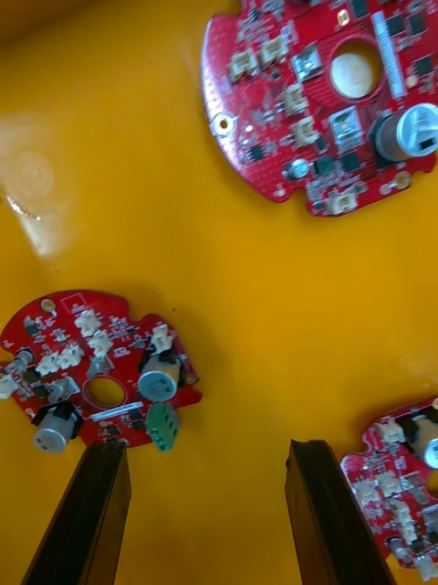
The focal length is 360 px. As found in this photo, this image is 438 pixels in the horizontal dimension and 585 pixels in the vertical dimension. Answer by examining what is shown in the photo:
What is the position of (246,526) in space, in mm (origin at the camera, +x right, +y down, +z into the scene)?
(20, 131, 192)

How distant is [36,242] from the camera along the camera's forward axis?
159 millimetres

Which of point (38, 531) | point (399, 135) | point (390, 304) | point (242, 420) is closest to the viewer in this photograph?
point (399, 135)

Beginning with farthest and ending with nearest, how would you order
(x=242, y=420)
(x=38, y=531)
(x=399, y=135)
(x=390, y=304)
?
(x=38, y=531) → (x=242, y=420) → (x=390, y=304) → (x=399, y=135)

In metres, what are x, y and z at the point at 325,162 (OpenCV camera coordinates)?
(0.041, -0.043, 0.126)

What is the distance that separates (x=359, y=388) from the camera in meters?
0.164

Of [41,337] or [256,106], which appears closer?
[256,106]

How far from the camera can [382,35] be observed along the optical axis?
4.79 inches

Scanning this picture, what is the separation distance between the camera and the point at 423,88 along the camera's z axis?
0.413 feet

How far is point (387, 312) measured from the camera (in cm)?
15.3

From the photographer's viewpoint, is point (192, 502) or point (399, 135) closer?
point (399, 135)

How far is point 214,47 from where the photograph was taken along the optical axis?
119mm

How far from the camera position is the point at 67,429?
16.6 centimetres

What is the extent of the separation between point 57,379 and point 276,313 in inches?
4.16

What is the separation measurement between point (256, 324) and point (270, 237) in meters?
0.039

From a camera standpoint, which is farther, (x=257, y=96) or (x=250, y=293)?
(x=250, y=293)

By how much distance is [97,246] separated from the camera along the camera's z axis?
0.157m

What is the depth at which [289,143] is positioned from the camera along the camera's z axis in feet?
0.418

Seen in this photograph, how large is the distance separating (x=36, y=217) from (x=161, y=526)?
0.176m

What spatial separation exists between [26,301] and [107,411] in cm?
6.5

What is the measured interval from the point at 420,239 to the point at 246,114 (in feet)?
0.278

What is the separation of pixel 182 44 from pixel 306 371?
0.471ft

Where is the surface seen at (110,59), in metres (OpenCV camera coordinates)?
(-0.038, -0.086, 0.136)
